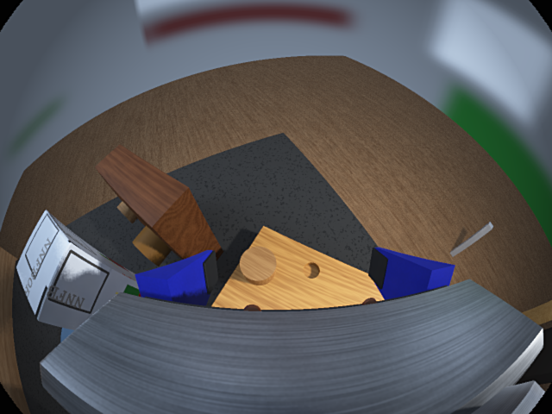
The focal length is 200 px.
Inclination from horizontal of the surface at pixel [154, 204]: 0 deg
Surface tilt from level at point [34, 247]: 0 deg
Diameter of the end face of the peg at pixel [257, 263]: 4.2 cm
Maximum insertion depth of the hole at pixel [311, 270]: 0.9 cm
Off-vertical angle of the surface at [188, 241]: 0 deg
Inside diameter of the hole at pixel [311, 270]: 2.2 cm
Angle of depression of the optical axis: 56 deg
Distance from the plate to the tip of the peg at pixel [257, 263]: 2.5 cm
